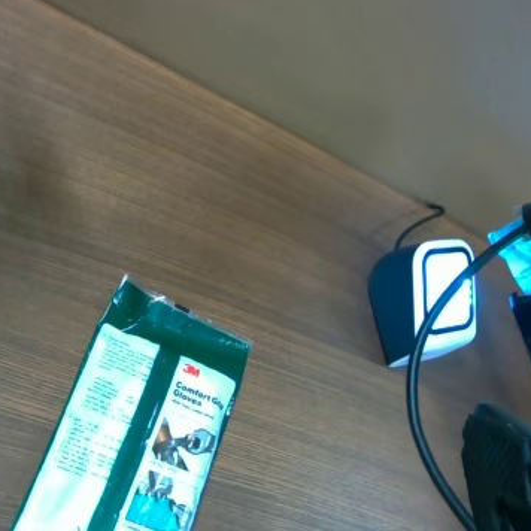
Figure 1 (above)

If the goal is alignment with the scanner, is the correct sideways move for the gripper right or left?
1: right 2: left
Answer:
1
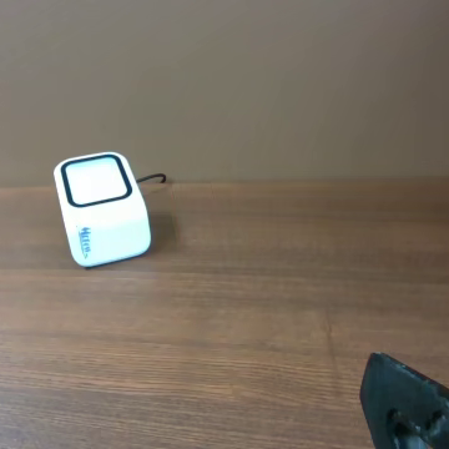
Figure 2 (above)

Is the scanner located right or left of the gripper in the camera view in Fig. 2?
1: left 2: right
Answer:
1
